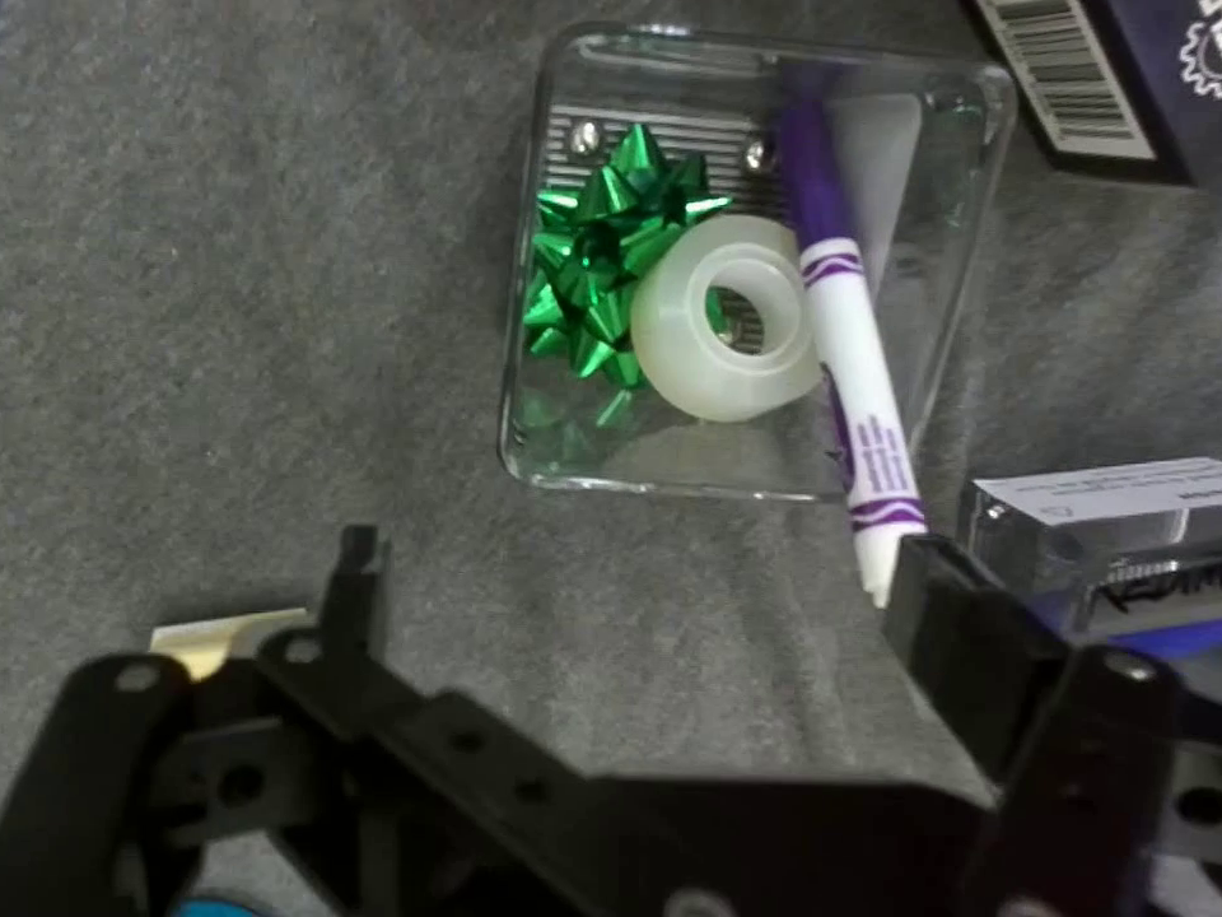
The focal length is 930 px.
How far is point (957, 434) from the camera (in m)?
0.307
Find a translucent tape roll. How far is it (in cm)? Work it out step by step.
Pixel: (675, 338)
Edges: (700, 224), (740, 422)
Apparent span = √((740 − 700)² + (422 − 224)²) = 202 px
True span ≈ 5.4 cm
Depth = focal length × true span / apparent span = 930 × 5.4 / 202 = 24.9 cm
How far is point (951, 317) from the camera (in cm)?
29.3
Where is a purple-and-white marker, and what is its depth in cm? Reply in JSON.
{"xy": [862, 363], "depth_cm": 22.4}
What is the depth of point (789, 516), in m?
0.317
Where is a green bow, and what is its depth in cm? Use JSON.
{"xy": [584, 273], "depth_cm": 26.1}
